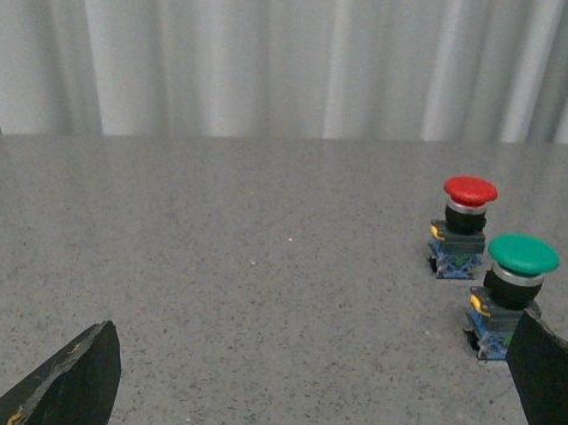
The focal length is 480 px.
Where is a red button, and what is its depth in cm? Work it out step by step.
Pixel: (472, 192)
Opposite edges: (447, 191), (496, 191)
Size in the image = 496 - 447 = 49 px
Real size ≈ 3.6 cm
Depth = focal length × real size / size in the image = 480 × 3.6 / 49 = 35.3 cm
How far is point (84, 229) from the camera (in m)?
0.448
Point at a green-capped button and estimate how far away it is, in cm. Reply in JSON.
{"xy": [525, 255], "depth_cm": 27.6}
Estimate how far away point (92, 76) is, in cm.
65.8
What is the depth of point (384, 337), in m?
0.323
